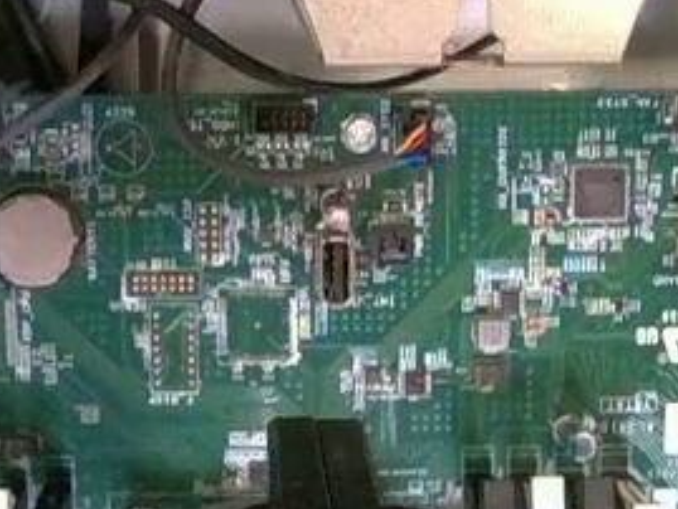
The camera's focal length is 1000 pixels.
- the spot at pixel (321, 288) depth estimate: 20.7cm.
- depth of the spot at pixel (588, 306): 22.7cm.
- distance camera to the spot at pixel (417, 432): 23.0cm.
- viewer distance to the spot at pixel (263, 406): 22.6cm.
